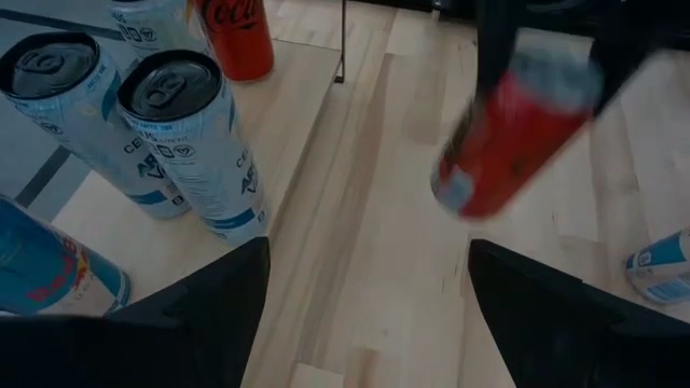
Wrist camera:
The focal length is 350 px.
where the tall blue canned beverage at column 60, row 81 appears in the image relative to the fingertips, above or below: Above.
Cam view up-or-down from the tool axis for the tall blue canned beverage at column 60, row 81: Up.
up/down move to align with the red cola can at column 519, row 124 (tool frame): Up 1.1 inches.
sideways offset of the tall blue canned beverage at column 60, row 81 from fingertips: Left 6.6 inches.
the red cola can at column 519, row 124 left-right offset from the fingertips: Right 3.2 inches.
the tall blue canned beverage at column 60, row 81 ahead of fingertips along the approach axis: 4.0 inches.
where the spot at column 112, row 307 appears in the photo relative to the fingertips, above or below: Below.
